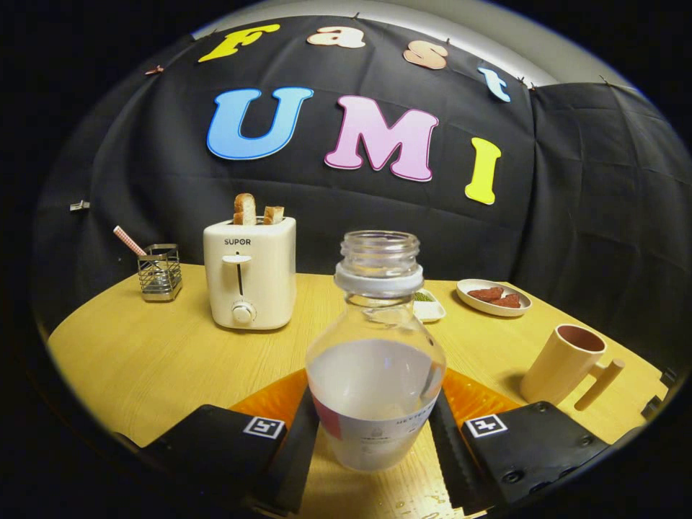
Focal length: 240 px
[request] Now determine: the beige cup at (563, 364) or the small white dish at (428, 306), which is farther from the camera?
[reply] The small white dish
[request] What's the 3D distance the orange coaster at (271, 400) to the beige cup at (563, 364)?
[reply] 25.7cm
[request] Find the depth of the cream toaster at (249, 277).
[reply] 29.4cm
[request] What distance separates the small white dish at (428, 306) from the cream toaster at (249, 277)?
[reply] 32.9cm
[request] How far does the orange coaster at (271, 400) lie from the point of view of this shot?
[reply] 9.1cm
